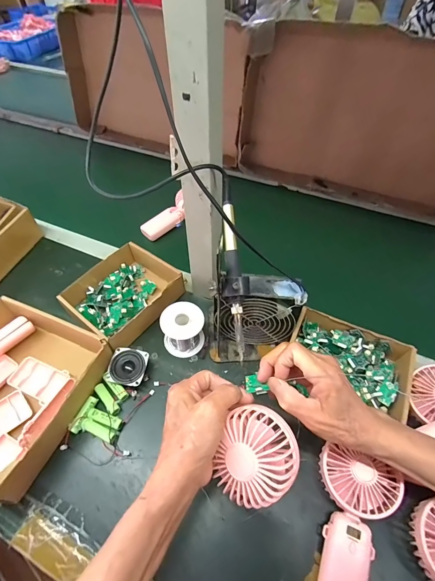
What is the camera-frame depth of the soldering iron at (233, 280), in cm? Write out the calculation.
Edges: (223, 176), (241, 362)
Physical size parallel to the image plane ≈ 21.8 cm
Size in the image = √((241 - 223)² + (362 - 176)²) = 187 px
Focal length ≈ 300 px
Depth = focal length · physical size / size in the image = 300 · 21.8 / 187 = 35.0 cm
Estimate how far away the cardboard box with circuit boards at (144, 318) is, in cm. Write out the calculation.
Edges: (87, 328), (160, 258)
Physical size parallel to the image plane ≈ 17.5 cm
Size in the image = √((160 - 87)² + (328 - 258)²) = 101 px
Depth = focal length · physical size / size in the image = 300 · 17.5 / 101 = 52.0 cm
